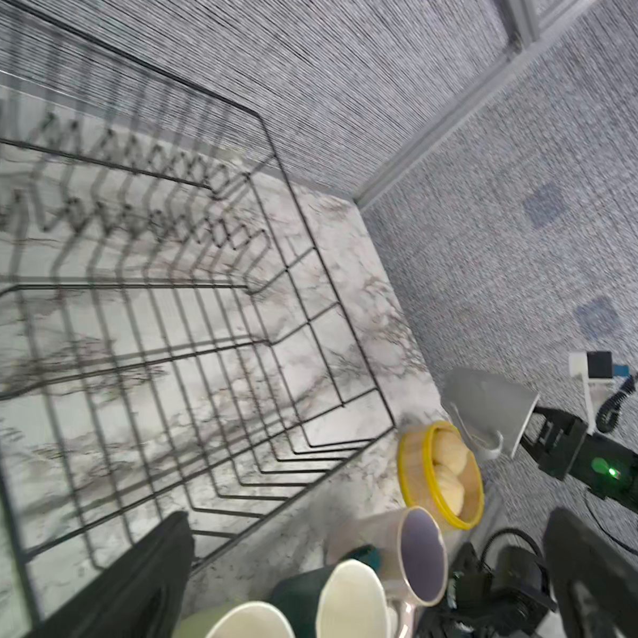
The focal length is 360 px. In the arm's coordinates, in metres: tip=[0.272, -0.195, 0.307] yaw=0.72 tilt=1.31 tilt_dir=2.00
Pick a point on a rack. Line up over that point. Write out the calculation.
Rack: pixel (171, 375)
Going straight down, the gripper lands at: (57, 605)
Error right in the picture ≈ 0.015 m
Error up in the picture ≈ 0.181 m
Picture right, in the arm's axes = (cos(yaw), sin(yaw)) = (cos(0.72), sin(0.72)) = (0.752, 0.659)
Picture up, in the arm's axes = (-sin(yaw), cos(yaw)) = (-0.659, 0.752)
Move = error right × picture right + error up × picture up = 0.015 × (0.752, 0.659) + 0.181 × (-0.659, 0.752) = (-0.108, 0.146) m
Goal = tip + move = (0.272, -0.195) + (-0.108, 0.146) = (0.164, -0.049) m
Distance to move = √((-0.108)² + 0.146²) = 0.182 m
Lined up before the move (within 0.02 m)? 0.182 ≥ 0.02, so no
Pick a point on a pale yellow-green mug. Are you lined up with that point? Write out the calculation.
Pale yellow-green mug: pixel (239, 616)
Going straight down, the gripper lands at: (57, 605)
Error right in the picture ≈ 0.094 m
Error up in the picture ≈ -0.007 m
Picture right, in the arm's axes = (cos(yaw), sin(yaw)) = (cos(0.72), sin(0.72)) = (0.752, 0.659)
Picture up, in the arm's axes = (-sin(yaw), cos(yaw)) = (-0.659, 0.752)
Move = error right × picture right + error up × picture up = 0.094 × (0.752, 0.659) + (-0.007) × (-0.659, 0.752) = (0.075, 0.057) m
Goal = tip + move = (0.272, -0.195) + (0.075, 0.057) = (0.347, -0.138) m
Distance to move = √(0.075² + 0.057²) = 0.094 m
Lined up (within 0.02 m)? 0.094 ≥ 0.02, so no
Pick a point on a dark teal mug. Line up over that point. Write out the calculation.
Dark teal mug: pixel (345, 612)
Going straight down, the gripper lands at: (57, 605)
Error right in the picture ≈ 0.209 m
Error up in the picture ≈ 0.002 m
Picture right, in the arm's axes = (cos(yaw), sin(yaw)) = (cos(0.72), sin(0.72)) = (0.752, 0.659)
Picture up, in the arm's axes = (-sin(yaw), cos(yaw)) = (-0.659, 0.752)
Move = error right × picture right + error up × picture up = 0.209 × (0.752, 0.659) + 0.002 × (-0.659, 0.752) = (0.156, 0.139) m
Goal = tip + move = (0.272, -0.195) + (0.156, 0.139) = (0.428, -0.056) m
Distance to move = √(0.156² + 0.139²) = 0.209 m
Lined up before the move (within 0.02 m)? 0.209 ≥ 0.02, so no
